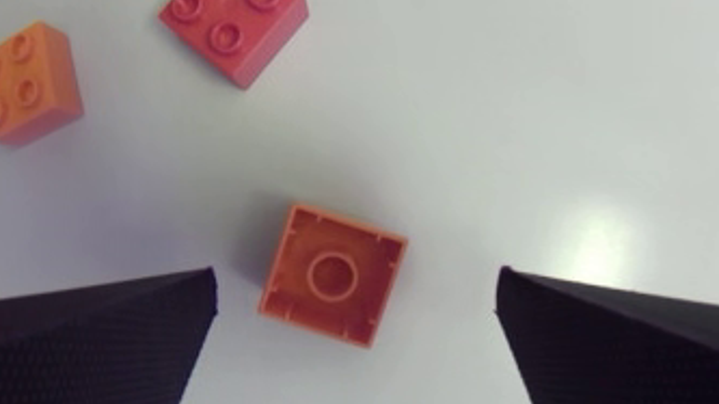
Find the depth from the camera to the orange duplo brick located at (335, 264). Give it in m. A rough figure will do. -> 0.13 meters.
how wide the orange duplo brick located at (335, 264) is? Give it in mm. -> 30 millimeters.
